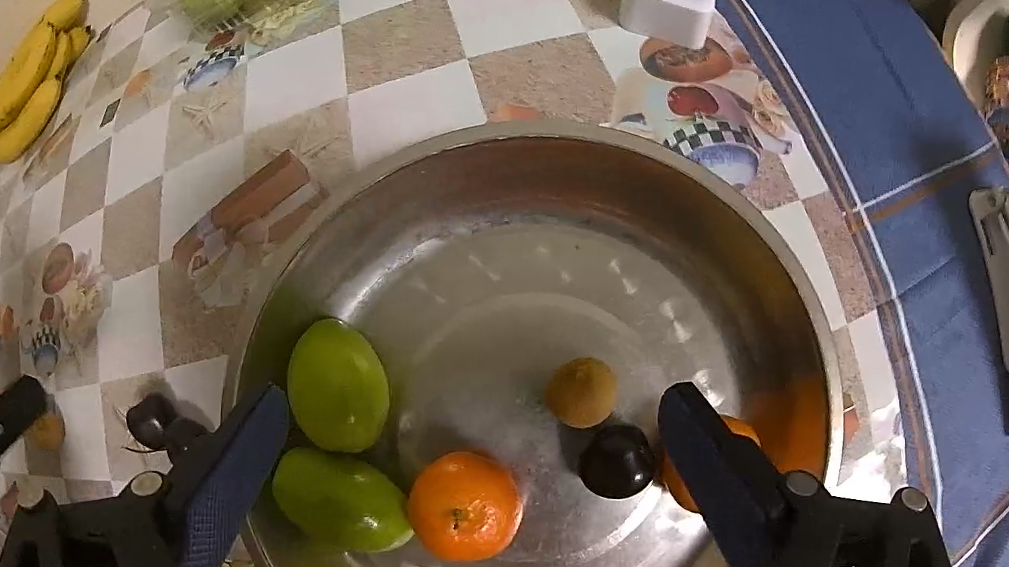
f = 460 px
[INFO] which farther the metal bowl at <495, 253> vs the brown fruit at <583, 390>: The metal bowl.
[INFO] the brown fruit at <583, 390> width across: 2.5 centimeters.
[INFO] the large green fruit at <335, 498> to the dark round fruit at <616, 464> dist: 10.0 centimeters.
